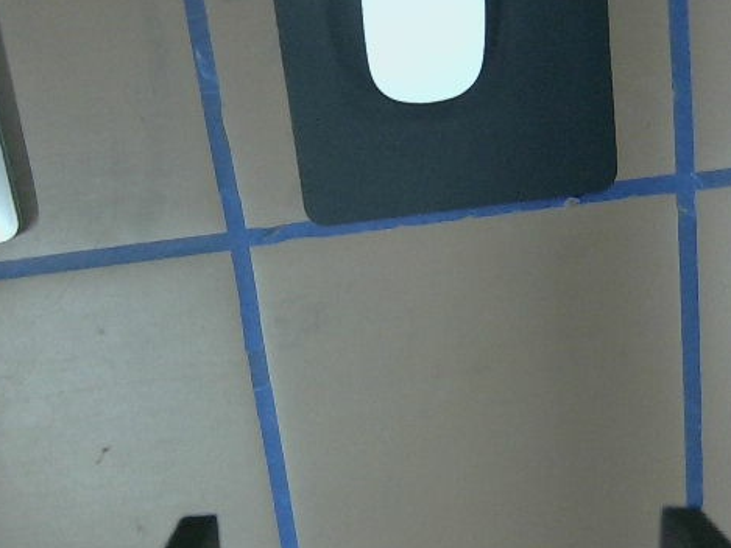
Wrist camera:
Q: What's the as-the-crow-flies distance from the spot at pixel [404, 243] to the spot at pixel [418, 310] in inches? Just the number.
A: 1.5
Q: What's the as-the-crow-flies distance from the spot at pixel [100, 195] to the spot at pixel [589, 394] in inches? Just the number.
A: 11.3
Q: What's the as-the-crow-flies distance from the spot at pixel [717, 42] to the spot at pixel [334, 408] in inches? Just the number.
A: 11.0
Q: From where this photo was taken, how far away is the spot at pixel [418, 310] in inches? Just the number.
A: 15.6
